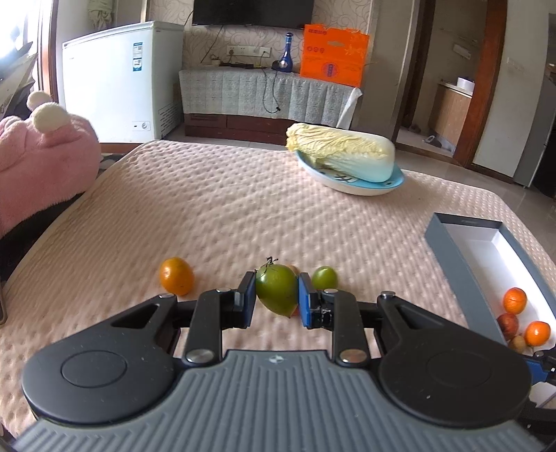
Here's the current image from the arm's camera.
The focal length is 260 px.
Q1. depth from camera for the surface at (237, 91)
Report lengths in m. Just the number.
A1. 1.59

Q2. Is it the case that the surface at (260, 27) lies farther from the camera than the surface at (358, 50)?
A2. Yes

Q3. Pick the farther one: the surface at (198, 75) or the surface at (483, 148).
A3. surface at (483, 148)

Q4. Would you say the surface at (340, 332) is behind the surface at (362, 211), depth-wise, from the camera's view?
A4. No

